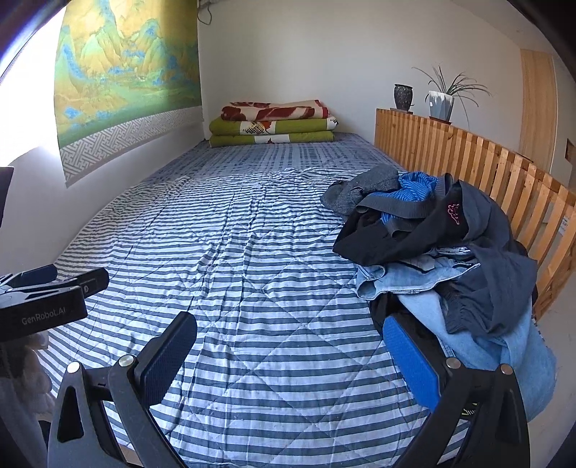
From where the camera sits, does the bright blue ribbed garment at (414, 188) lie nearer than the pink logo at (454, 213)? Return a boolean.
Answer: False
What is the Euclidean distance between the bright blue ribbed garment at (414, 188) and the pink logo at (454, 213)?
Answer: 9.2 cm.
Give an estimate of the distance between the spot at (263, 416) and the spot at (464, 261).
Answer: 36.1 cm.
